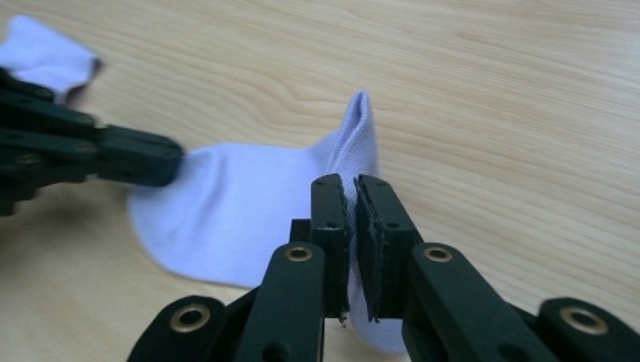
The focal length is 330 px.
* **range to pixel x=610, y=255:** 0.14 meters.
* **range to pixel x=79, y=77:** 0.26 meters.
* **range to pixel x=329, y=122:** 0.20 meters.
* **range to pixel x=144, y=82:** 0.25 meters.
* **range to pixel x=524, y=49:** 0.22 meters.
* **range to pixel x=264, y=76:** 0.24 meters.
* **d(pixel x=329, y=122, pixel x=264, y=76):** 0.07 meters.
